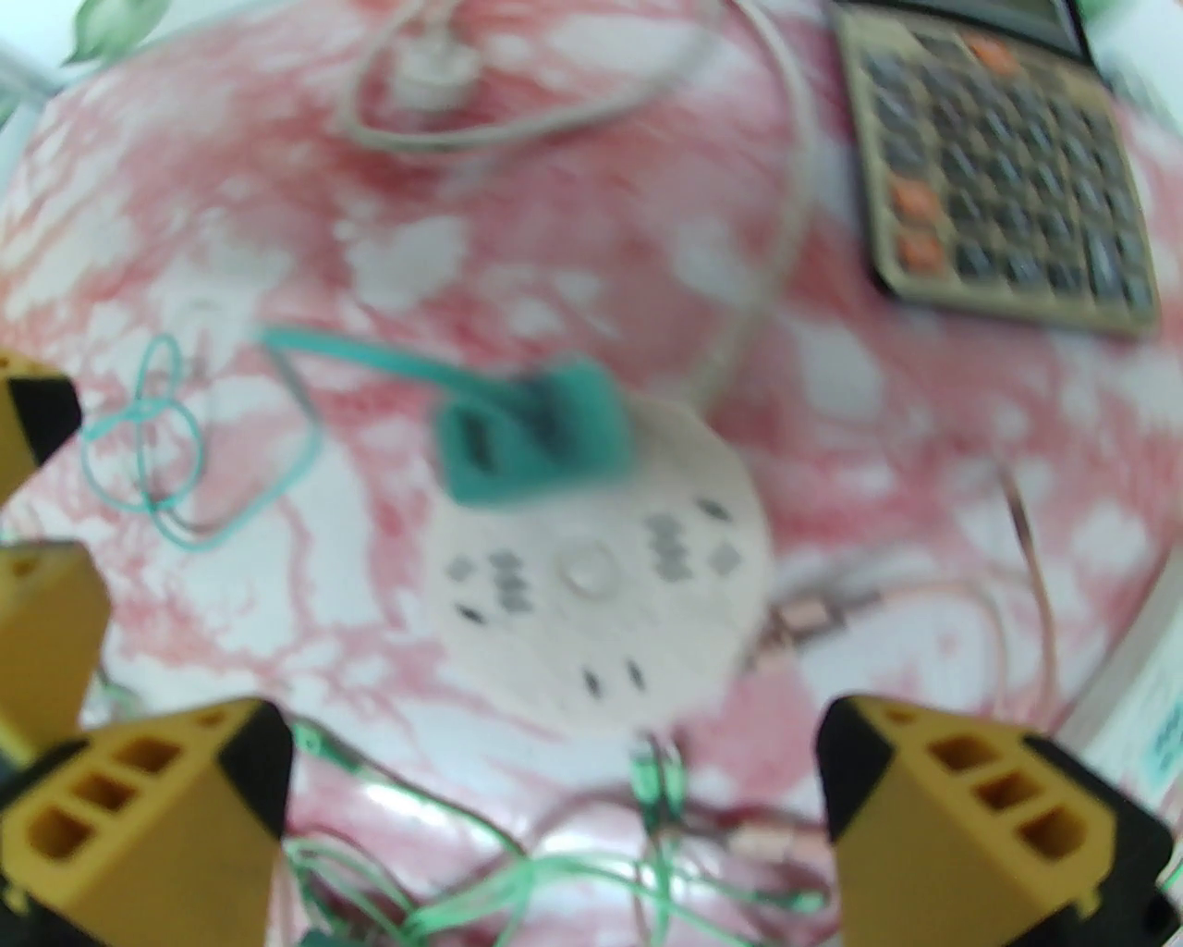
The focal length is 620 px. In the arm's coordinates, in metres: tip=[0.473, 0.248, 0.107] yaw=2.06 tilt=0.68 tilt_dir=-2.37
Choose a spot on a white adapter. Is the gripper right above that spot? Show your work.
White adapter: at (437, 70)
Going straight down, the gripper lands at: (623, 670)
Offset right in the image ≈ -0.064 m
Offset up in the image ≈ 0.216 m
Image right, in the arm's axes = (cos(yaw), sin(yaw)) = (cos(2.06), sin(2.06)) = (-0.470, 0.883)
Image up, in the arm's axes = (-sin(yaw), cos(yaw)) = (-0.883, -0.470)
Move = offset right × image right + offset up × image up = -0.064 × (-0.470, 0.883) + 0.216 × (-0.883, -0.470) = (-0.161, -0.158) m
Goal = tip + move = (0.473, 0.248) + (-0.161, -0.158) = (0.312, 0.090) m
Length of the move = √((-0.161)² + (-0.158)²) = 0.226 m
Lined up (within 0.02 m)? 0.226 ≥ 0.02, so no
